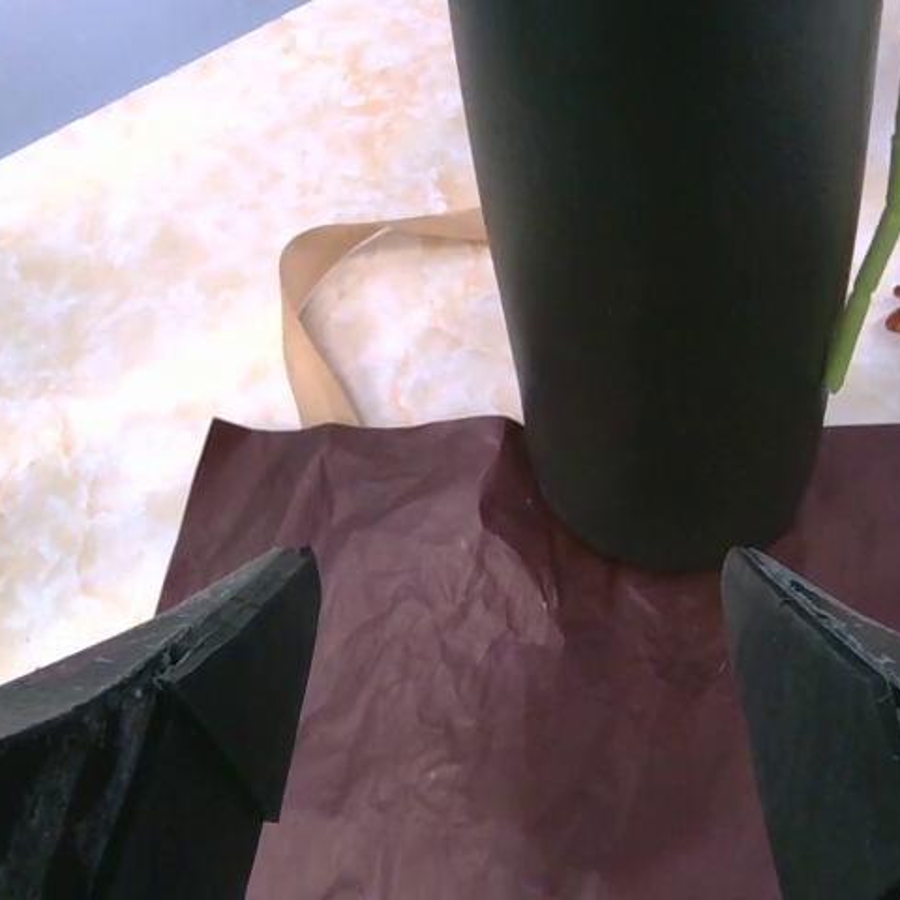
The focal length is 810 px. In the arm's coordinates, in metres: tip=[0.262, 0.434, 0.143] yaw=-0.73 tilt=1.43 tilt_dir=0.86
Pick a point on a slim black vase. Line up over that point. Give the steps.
Slim black vase: at (666, 117)
Going straight down, the gripper lands at: (571, 728)
Offset right in the picture ≈ 0.031 m
Offset up in the picture ≈ 0.056 m
Picture right, in the arm's axes = (cos(yaw), sin(yaw)) = (cos(-0.73), sin(-0.73)) = (0.745, -0.667)
Picture up, in the arm's axes = (-sin(yaw), cos(yaw)) = (0.667, 0.745)
Move = offset right * picture right + offset up * picture up = 0.031 * (0.745, -0.667) + 0.056 * (0.667, 0.745) = (0.060, 0.021) m
Target = tip + move = (0.262, 0.434) + (0.060, 0.021) = (0.322, 0.455) m
Length of the move = sqrt(0.060^2 + 0.021^2) = 0.064 m
Lined up to begin with (within 0.02 m)? 0.064 >= 0.02, so no
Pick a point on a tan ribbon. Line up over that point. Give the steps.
Tan ribbon: at (317, 252)
Going straight down, the gripper lands at: (571, 728)
Offset right in the picture ≈ -0.107 m
Offset up in the picture ≈ 0.205 m
Picture right, in the arm's axes = (cos(yaw), sin(yaw)) = (cos(-0.73), sin(-0.73)) = (0.745, -0.667)
Picture up, in the arm's axes = (-sin(yaw), cos(yaw)) = (0.667, 0.745)
Move = offset right * picture right + offset up * picture up = -0.107 * (0.745, -0.667) + 0.205 * (0.667, 0.745) = (0.057, 0.224) m
Target = tip + move = (0.262, 0.434) + (0.057, 0.224) = (0.319, 0.658) m
Length of the move = sqrt(0.057^2 + 0.224^2) = 0.231 m
Lined up to begin with (within 0.02 m)? 0.231 >= 0.02, so no
